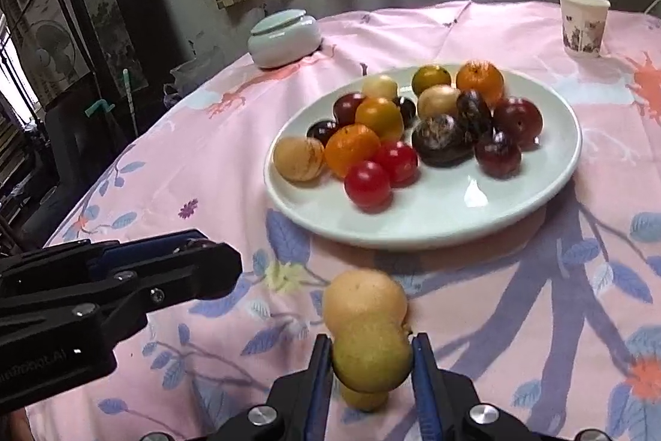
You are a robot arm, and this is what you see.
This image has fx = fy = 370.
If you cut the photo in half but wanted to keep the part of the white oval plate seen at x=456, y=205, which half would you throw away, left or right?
left
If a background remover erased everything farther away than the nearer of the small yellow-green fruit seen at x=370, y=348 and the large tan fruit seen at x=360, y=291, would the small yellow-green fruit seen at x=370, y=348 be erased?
no
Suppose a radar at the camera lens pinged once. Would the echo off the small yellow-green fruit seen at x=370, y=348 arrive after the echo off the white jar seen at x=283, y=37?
no
